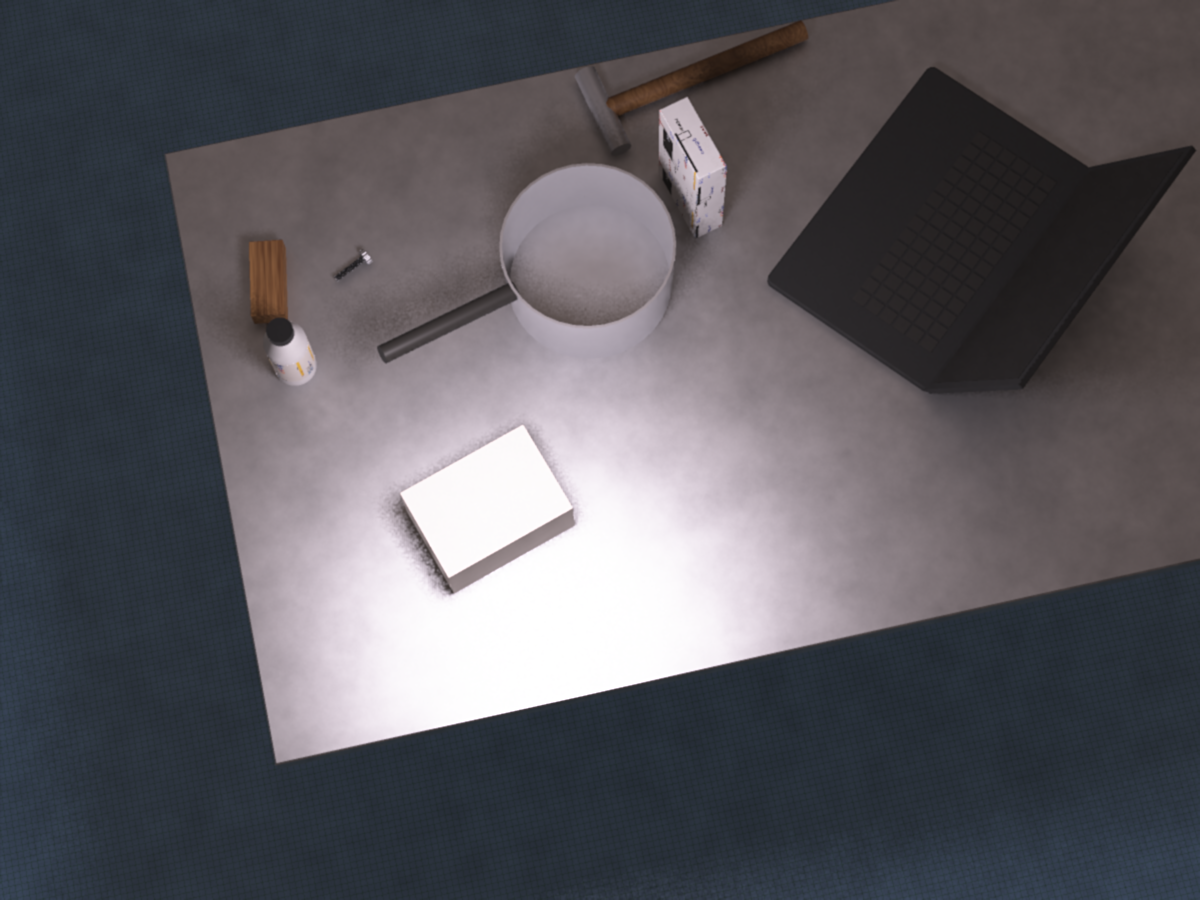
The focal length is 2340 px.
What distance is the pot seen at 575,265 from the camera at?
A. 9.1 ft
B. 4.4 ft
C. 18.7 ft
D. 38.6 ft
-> A
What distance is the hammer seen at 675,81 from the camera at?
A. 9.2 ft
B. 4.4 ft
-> A
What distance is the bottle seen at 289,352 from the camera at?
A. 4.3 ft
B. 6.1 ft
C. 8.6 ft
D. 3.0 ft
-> C
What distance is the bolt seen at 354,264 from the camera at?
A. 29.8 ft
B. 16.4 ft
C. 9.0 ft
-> C
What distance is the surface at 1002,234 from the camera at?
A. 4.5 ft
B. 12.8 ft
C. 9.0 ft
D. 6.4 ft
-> C
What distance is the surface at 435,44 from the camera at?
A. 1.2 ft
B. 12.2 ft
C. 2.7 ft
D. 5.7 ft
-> B
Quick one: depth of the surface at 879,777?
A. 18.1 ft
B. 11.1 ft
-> B
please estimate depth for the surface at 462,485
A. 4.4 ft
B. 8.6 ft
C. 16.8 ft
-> B
